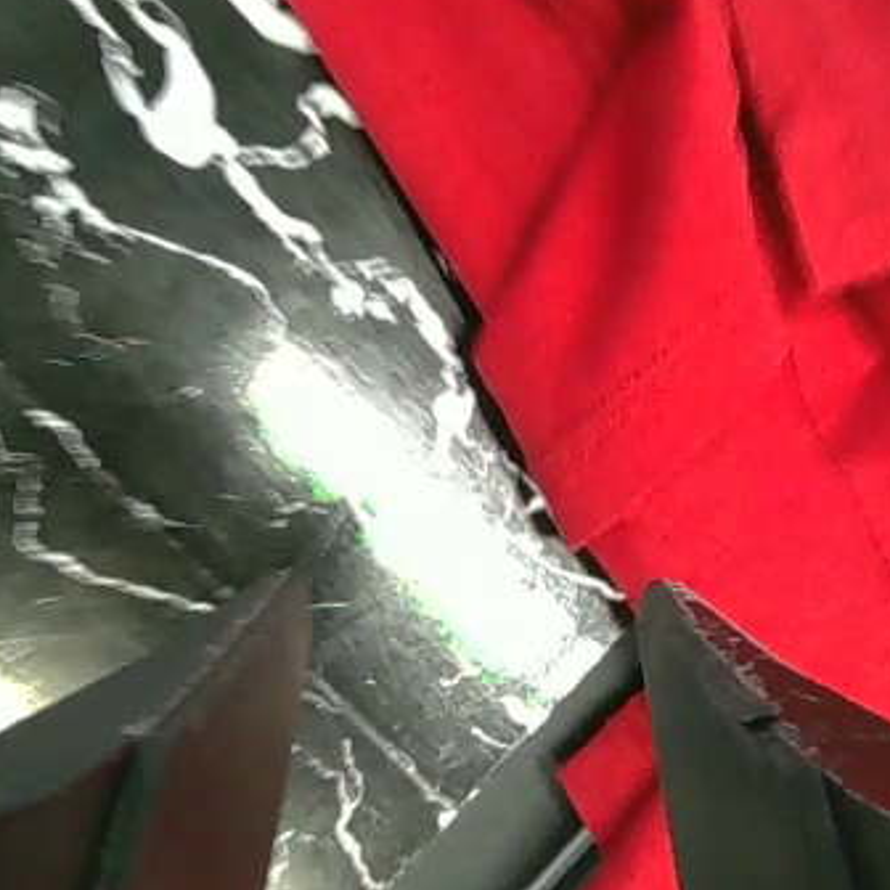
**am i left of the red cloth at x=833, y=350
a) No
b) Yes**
b

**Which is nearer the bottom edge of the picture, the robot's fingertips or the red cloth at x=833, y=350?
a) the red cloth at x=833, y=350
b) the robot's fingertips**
b

